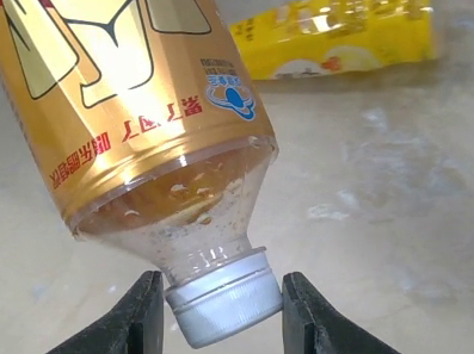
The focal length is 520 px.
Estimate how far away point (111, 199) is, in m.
0.122
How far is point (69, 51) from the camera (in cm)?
12.2
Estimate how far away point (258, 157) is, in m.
0.134
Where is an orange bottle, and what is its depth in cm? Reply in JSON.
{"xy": [134, 98], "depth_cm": 11.9}
